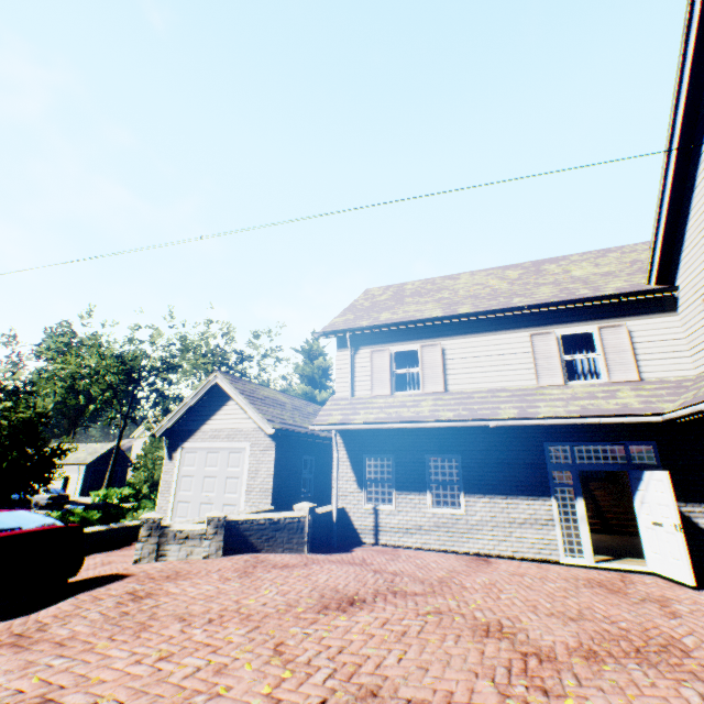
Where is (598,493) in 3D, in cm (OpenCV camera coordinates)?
(1031, 590, 1470)

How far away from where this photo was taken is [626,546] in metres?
10.7

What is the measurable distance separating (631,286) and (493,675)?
34.6ft

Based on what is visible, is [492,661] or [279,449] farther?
[279,449]

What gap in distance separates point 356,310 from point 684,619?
12252mm

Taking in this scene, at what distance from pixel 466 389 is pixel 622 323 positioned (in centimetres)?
453

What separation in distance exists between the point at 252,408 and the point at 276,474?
2523mm

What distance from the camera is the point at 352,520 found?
36.1 ft

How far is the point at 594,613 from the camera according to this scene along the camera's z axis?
227 inches

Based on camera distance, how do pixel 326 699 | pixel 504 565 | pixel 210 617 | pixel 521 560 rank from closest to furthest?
pixel 326 699
pixel 210 617
pixel 504 565
pixel 521 560

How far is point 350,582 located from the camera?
662cm

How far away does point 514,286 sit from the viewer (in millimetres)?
12969

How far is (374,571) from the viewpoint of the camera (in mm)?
7555

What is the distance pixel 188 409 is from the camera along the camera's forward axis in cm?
1451

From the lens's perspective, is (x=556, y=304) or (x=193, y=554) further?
(x=556, y=304)

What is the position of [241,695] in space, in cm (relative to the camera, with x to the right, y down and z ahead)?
(-102, 317, 325)

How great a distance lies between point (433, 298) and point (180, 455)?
12.0 meters

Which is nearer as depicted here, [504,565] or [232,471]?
[504,565]

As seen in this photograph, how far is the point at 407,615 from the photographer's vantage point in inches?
204

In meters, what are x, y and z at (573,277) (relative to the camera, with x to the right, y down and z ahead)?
(7.75, -2.60, 12.30)

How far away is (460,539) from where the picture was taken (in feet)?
32.1

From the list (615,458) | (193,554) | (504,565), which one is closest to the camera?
(193,554)

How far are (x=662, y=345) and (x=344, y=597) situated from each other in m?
10.1
